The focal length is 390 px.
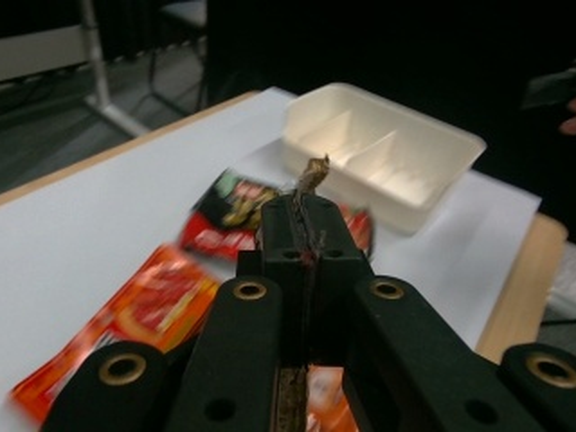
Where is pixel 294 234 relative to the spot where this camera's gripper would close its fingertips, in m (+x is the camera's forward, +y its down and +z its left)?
(-0.022, -0.003, 0.000)

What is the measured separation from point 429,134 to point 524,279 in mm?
218

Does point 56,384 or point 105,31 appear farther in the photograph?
point 105,31

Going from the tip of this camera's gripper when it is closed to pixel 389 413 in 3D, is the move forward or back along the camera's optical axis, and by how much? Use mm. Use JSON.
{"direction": "back", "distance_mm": 45}

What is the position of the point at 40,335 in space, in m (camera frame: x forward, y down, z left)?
(0.325, 0.105, 0.217)

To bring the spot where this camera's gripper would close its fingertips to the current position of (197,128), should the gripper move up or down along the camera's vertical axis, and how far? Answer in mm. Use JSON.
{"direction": "up", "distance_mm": 150}

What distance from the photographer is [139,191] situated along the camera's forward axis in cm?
49.0

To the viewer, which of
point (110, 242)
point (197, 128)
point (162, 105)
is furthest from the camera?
point (162, 105)

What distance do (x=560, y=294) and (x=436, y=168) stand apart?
41.84 inches

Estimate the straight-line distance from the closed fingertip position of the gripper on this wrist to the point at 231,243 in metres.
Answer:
0.300

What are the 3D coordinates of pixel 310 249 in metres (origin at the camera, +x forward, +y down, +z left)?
(0.087, 0.007, -0.005)

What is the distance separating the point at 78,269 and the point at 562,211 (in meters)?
1.270

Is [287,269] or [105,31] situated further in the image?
[105,31]

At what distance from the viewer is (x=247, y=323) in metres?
0.064

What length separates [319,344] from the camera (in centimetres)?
8.7

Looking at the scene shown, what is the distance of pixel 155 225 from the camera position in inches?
17.65

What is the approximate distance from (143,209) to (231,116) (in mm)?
280

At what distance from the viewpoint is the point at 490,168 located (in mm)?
1192

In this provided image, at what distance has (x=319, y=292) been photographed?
0.082m

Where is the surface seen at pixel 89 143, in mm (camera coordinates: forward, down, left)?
(1648, -320, 873)

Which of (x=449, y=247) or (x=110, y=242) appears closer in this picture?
(x=110, y=242)

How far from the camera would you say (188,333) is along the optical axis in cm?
33.2

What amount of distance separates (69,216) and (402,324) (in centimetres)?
46.2

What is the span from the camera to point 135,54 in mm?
2388

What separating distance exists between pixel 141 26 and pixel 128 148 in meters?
2.132

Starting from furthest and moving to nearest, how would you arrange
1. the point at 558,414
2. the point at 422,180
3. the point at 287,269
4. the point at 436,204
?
the point at 422,180, the point at 436,204, the point at 287,269, the point at 558,414

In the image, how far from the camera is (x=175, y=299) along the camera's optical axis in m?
0.362
